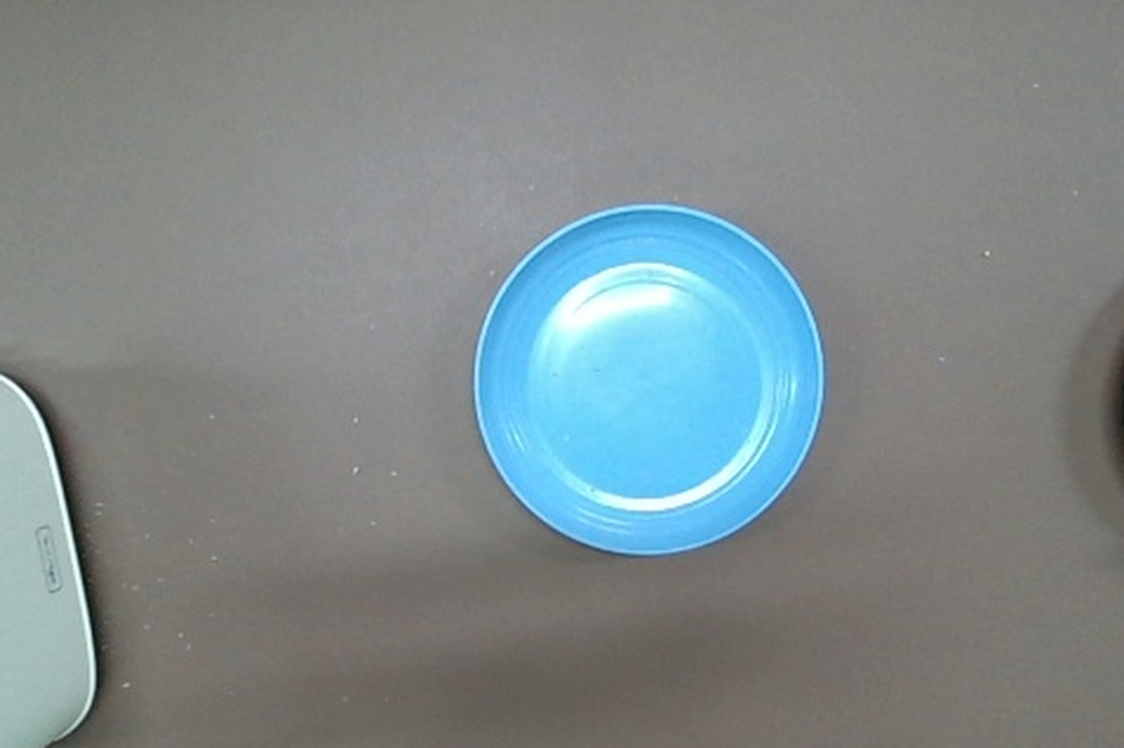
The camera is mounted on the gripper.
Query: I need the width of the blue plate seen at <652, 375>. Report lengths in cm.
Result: 20 cm
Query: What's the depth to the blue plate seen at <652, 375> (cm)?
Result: 53 cm
